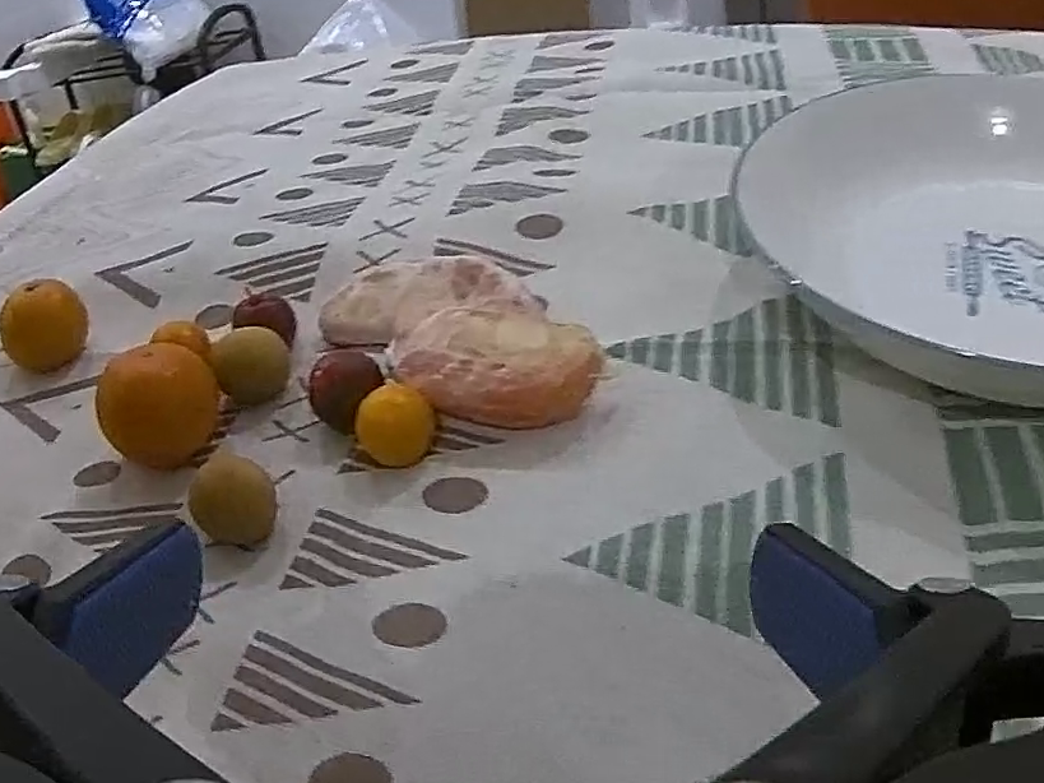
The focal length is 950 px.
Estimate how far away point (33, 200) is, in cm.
53.2
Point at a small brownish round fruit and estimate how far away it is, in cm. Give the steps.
Pixel: (342, 378)
Endpoints: (320, 418), (363, 352)
Size in the image = √((363 − 320)² + (418 − 352)²) = 79 px
Actual size ≈ 2.5 cm
Distance = focal length × actual size / size in the image = 950 × 2.5 / 79 = 30.1 cm
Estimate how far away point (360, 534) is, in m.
0.259
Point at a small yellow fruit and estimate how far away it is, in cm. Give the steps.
Pixel: (391, 425)
Endpoints: (376, 462), (413, 388)
Size in the image = √((413 − 376)² + (462 − 388)²) = 83 px
Actual size ≈ 2.4 cm
Distance = focal length × actual size / size in the image = 950 × 2.4 / 83 = 27.5 cm
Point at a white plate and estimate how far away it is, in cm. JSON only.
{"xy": [1021, 240], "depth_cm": 31.1}
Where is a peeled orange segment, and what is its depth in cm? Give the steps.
Pixel: (491, 366)
Endpoints: (391, 357), (596, 378)
Size in the image = √((596 − 391)² + (378 − 357)²) = 206 px
Actual size ≈ 6.4 cm
Distance = focal length × actual size / size in the image = 950 × 6.4 / 206 = 29.5 cm
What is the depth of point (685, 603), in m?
0.219
